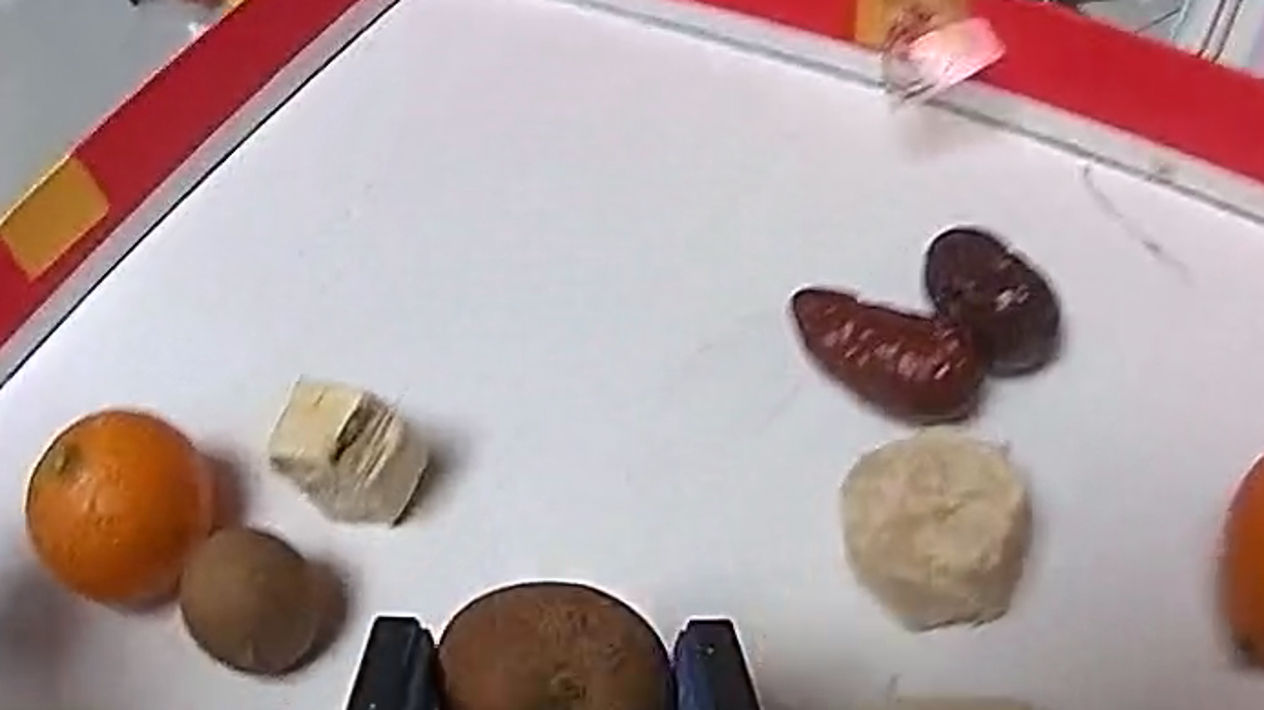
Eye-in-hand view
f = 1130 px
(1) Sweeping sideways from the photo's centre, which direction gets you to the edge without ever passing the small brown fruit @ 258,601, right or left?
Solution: right
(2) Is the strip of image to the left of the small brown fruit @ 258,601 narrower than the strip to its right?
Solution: yes
